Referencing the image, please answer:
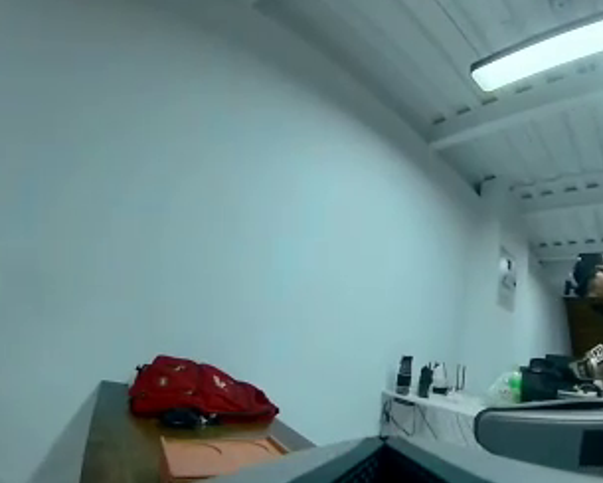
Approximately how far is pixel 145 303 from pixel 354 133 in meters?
1.521

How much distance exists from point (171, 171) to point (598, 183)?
362.9 cm

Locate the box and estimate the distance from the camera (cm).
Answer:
(220, 456), 48.5 cm

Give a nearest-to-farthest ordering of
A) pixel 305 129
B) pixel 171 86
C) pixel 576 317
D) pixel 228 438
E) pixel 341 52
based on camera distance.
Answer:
pixel 228 438, pixel 171 86, pixel 305 129, pixel 341 52, pixel 576 317

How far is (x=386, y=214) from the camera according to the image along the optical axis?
6.396 ft

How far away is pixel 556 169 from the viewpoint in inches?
89.36

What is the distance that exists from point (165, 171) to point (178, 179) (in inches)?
2.61

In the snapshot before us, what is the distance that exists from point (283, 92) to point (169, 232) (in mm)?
980

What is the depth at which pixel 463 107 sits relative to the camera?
2.100 metres

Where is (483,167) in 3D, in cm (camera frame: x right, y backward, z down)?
(178.4, -267.2, -82.1)

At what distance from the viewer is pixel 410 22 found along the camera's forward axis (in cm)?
161.0

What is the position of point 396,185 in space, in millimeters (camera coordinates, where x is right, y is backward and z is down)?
(653, -2048, -414)

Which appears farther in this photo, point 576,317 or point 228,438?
point 576,317

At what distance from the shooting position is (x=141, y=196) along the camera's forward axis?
1.219 meters

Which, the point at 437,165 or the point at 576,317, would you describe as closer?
the point at 437,165

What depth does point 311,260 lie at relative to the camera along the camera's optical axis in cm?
158.6

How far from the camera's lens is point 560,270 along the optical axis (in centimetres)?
375.8

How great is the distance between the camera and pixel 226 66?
4.894 feet
